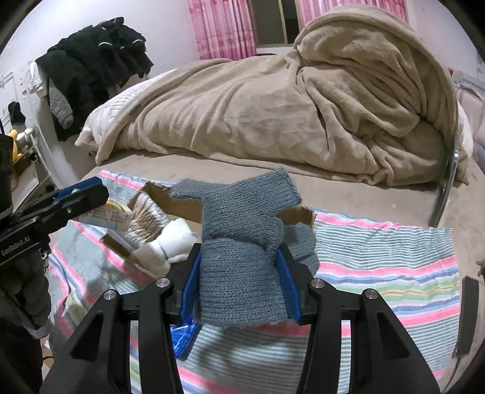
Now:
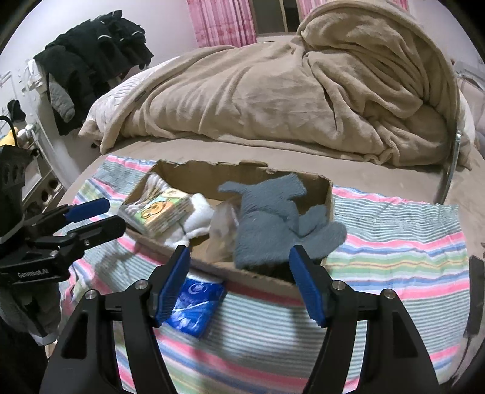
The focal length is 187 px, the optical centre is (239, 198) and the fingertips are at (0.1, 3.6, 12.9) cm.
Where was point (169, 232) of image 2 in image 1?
[153, 255]
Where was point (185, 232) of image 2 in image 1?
[167, 256]
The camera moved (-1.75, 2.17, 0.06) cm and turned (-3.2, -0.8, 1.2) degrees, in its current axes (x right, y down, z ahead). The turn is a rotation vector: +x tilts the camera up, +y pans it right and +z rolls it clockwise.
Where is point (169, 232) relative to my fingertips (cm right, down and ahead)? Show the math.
Same point in image 1: (153, 255)
Lens distortion: too large to triangulate
Depth by eye: about 20.5 cm
Right of the camera: about -8.2 cm
Down from the camera: about 3.9 cm
From the fingertips = (right, down, depth) - fingertips = (-8.2, 3.9, 20.5) - (0.1, 3.6, 12.9) = (-8.3, 0.3, 7.6) cm
Between the fingers? no
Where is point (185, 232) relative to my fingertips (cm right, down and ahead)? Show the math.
Same point in image 1: (167, 256)
Lens distortion: too large to triangulate
Depth by eye: about 22.1 cm
Right of the camera: about -6.7 cm
Down from the camera: about 4.1 cm
From the fingertips = (right, down, depth) - fingertips = (-6.7, 4.1, 22.1) - (0.1, 3.6, 12.9) = (-6.8, 0.5, 9.2) cm
Between the fingers? no
